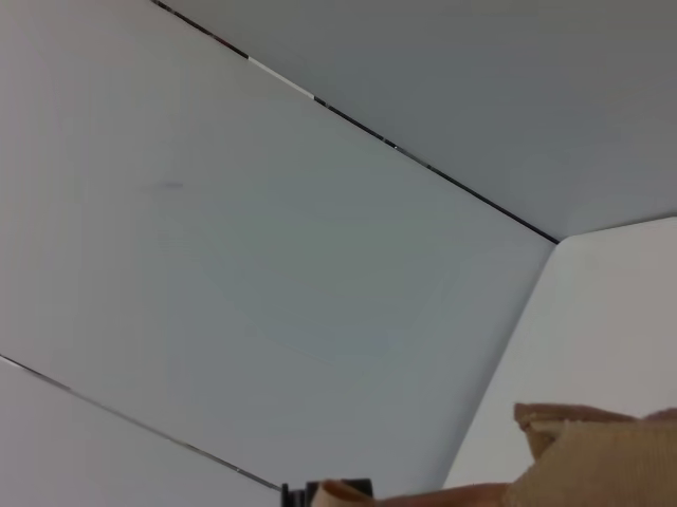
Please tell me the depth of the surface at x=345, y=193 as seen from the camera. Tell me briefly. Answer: 28.7 inches, roughly.
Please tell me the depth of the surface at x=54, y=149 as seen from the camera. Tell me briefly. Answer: 26.2 inches, roughly.
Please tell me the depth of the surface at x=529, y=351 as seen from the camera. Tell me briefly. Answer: 27.6 inches, roughly.
